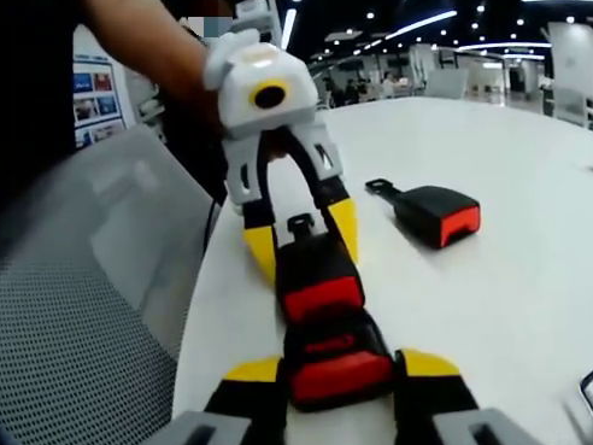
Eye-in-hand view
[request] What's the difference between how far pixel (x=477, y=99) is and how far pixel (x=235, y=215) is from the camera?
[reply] 3875 millimetres
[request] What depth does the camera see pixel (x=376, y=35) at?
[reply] 4966 millimetres
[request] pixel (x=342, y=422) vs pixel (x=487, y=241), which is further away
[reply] pixel (x=487, y=241)
